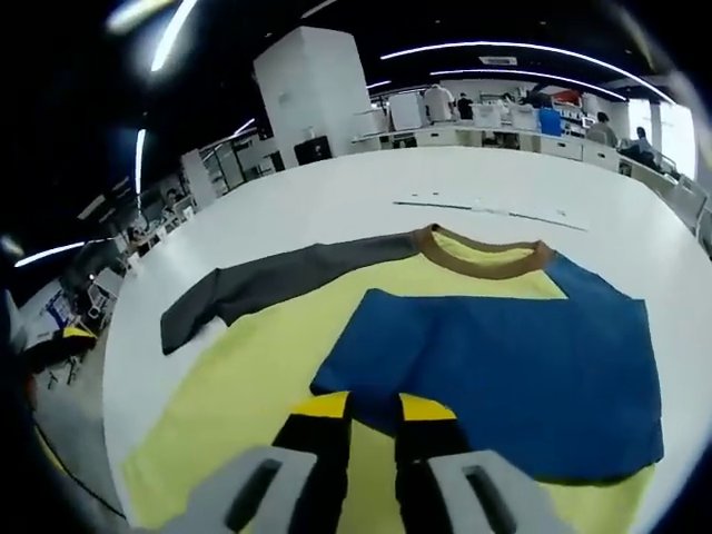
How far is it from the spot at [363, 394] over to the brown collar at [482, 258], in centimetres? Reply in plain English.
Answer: The distance from the spot at [363, 394] to the brown collar at [482, 258] is 15.0 cm.
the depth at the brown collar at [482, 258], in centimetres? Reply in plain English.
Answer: Along the camera's viewing axis, the brown collar at [482, 258] is 18.9 cm out.
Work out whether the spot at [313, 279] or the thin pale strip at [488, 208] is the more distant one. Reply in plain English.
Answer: From the camera's viewpoint, the farther of the spot at [313, 279] and the thin pale strip at [488, 208] is the thin pale strip at [488, 208].
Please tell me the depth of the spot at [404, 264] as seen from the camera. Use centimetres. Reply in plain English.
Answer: The depth of the spot at [404, 264] is 20.9 cm.
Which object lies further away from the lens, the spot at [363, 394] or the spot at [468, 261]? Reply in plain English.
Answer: In this photo, of the spot at [363, 394] and the spot at [468, 261], the more distant one is the spot at [468, 261].
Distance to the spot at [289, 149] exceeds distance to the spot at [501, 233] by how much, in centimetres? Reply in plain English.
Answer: The difference in camera distance, the spot at [289, 149] minus the spot at [501, 233], is 237.3 cm.
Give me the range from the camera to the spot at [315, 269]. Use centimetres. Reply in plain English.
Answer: The estimated depth of the spot at [315, 269] from the camera is 24.0 cm.
